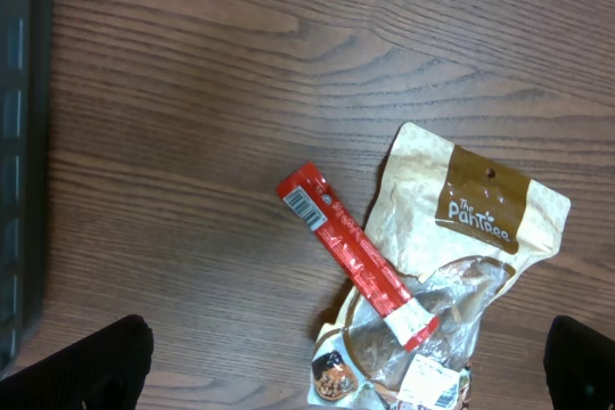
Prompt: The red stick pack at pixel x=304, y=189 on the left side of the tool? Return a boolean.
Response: true

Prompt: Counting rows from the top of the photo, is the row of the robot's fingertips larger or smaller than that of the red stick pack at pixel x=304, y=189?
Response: larger

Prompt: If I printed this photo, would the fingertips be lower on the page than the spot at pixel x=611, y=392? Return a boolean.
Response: false

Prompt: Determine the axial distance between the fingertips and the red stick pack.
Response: 17.1 cm

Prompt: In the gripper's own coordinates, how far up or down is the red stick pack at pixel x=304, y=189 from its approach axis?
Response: down: 3.4 cm

